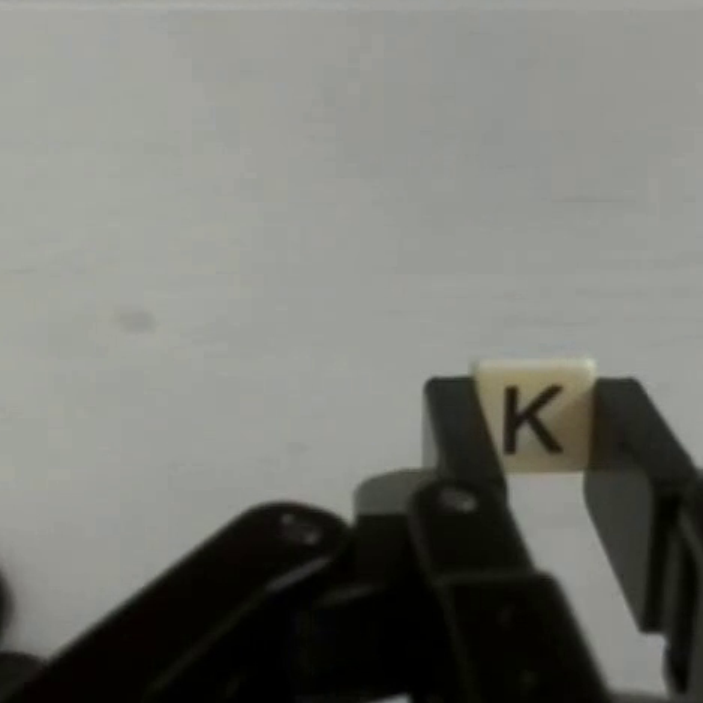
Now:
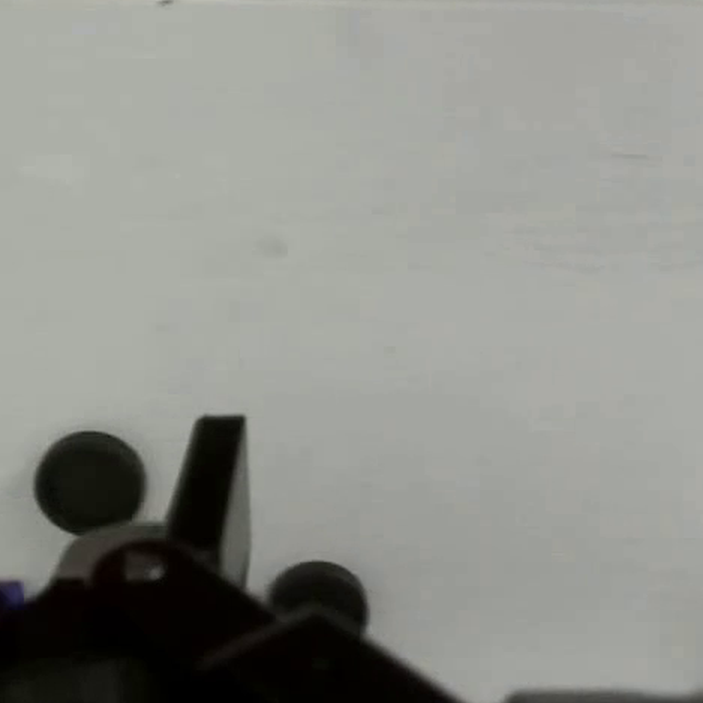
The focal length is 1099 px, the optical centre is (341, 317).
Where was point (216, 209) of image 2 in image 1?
[64, 274]
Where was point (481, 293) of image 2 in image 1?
[410, 376]
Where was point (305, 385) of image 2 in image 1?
[192, 489]
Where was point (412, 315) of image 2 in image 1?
[323, 404]
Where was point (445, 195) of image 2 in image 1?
[356, 255]
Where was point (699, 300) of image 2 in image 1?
[694, 385]
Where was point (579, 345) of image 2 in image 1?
hidden
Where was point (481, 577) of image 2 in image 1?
out of view
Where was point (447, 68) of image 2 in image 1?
[349, 91]
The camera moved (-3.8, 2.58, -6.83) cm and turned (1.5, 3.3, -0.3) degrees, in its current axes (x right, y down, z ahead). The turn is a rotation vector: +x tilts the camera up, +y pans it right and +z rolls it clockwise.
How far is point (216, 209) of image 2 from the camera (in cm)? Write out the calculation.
In image 1: (64, 274)
Lens distortion: small
Without the rotation = (64, 274) rotated by (-1.5, -3.3, 0.3) degrees = (-4, 301)
Parallax in x = -4 - 216 = -220 px
Pixels from centre = -4 - 341 = -345 px
Depth = (focal length * move right - pixels from centre * move ahead) / parallax = (1099 * (-3.8) - (-345) * (-6.83)) / (-220) = (-4176.2 - 2356.35) / (-220) = -6532.55 / (-220) = 29.7 cm
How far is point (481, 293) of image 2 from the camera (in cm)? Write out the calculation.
In image 1: (410, 376)
Lens distortion: small
Without the rotation = (410, 376) rotated by (-1.5, -3.3, 0.3) degrees = (346, 405)
Parallax in x = 346 - 481 = -135 px
Pixels from centre = 346 - 341 = 5 px
Depth = (focal length * move right - pixels from centre * move ahead) / parallax = (1099 * (-3.8) - 5 * (-6.83)) / (-135) = (-4176.2 - (-34.15)) / (-135) = -4142.05 / (-135) = 30.7 cm
